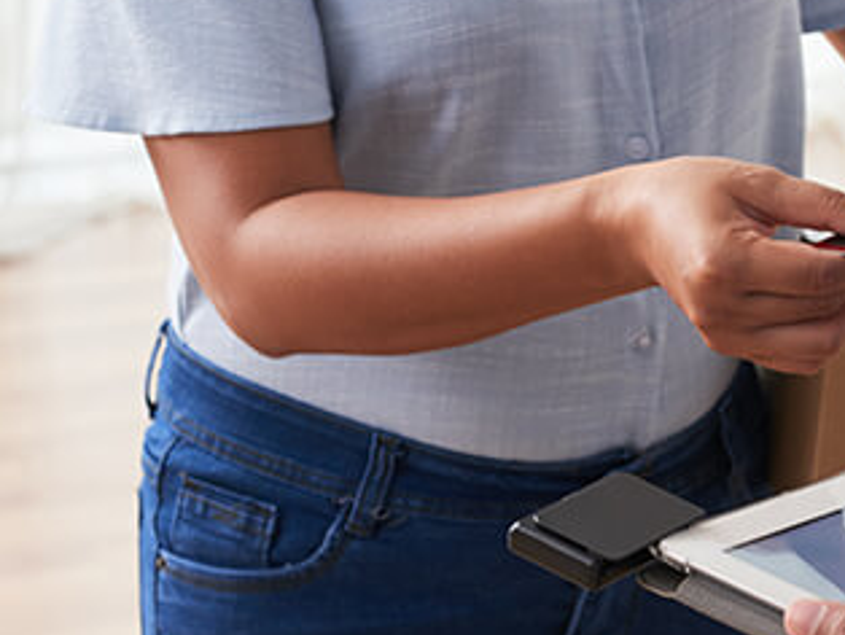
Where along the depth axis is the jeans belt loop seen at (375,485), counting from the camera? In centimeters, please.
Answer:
120
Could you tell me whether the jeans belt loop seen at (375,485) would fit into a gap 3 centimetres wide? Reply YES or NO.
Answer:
YES
